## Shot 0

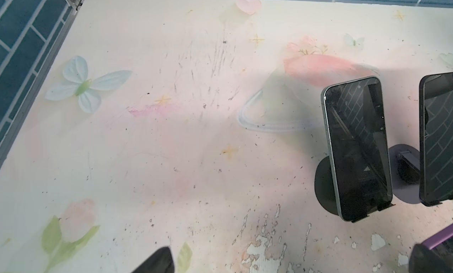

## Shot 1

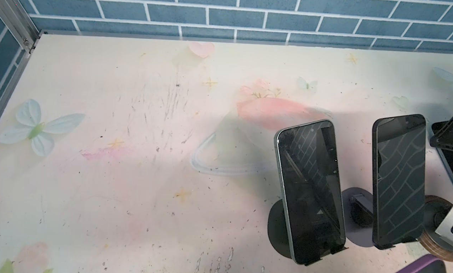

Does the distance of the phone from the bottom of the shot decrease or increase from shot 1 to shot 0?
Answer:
increase
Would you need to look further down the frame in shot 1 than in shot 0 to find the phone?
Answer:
yes
